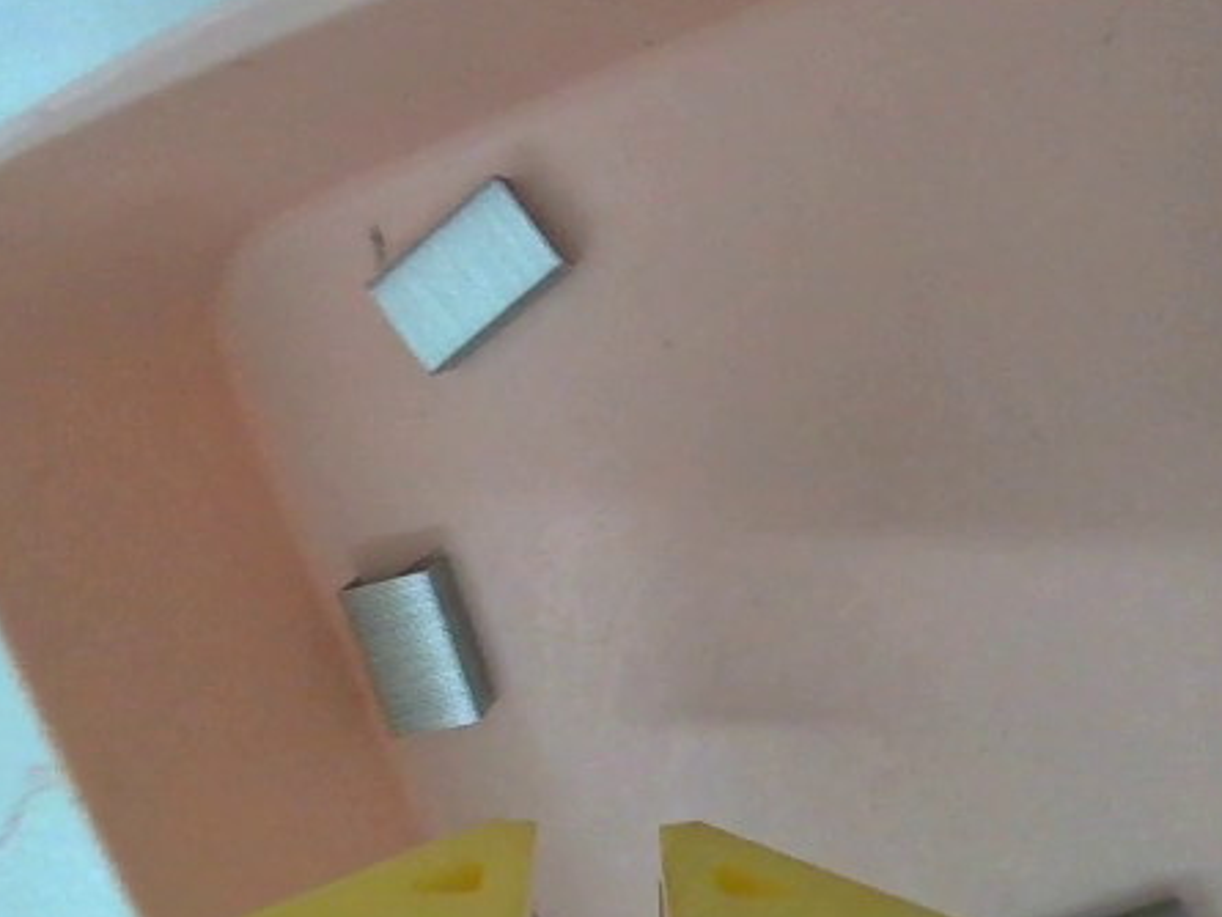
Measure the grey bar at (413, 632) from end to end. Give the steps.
Actual span ≈ 2.0 cm
Edge pixels: (393, 578), (449, 730)
Span in pixels = sqrt((449 - 393)^2 + (730 - 578)^2) = 162 px
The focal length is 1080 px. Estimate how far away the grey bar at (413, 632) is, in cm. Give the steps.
Distance from the camera = focal length * actual span / span in pixels = 1080 * 2.0 / 162 = 13.3 cm
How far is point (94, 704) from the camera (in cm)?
10.0
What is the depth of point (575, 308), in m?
0.122
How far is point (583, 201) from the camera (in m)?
0.119
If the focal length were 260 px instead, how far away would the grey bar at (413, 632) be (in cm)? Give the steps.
Distance from the camera = focal length * actual span / span in pixels = 260 * 2.0 / 162 = 3.2 cm
